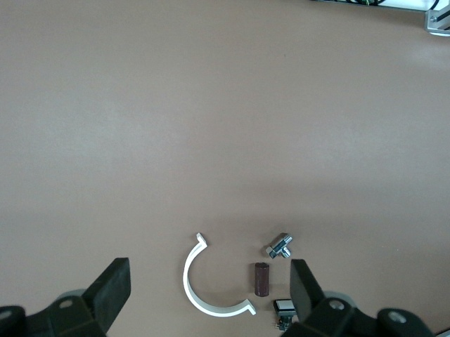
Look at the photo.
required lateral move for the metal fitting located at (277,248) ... Right
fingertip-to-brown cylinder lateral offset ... Right by 7.9 cm
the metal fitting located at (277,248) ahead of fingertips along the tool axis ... 37.7 cm
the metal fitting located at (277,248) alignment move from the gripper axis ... Right by 11.1 cm, down by 12.8 cm
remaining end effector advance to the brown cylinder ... 36.7 cm
